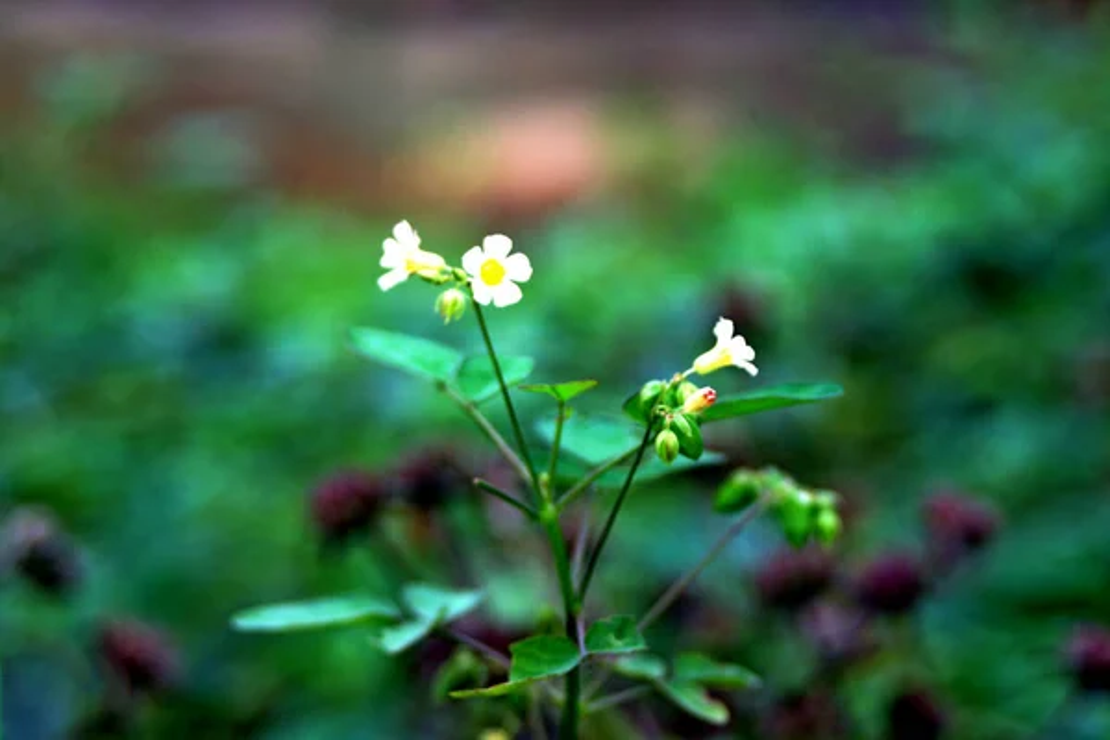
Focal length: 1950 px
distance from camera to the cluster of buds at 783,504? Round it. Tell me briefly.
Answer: Roughly 14 inches.
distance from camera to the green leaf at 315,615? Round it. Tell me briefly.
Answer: Roughly 13 inches.
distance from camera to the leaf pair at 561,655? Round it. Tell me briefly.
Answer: Roughly 12 inches.
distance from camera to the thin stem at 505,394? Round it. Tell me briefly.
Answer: Roughly 12 inches.
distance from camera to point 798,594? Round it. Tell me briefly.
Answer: Roughly 17 inches.
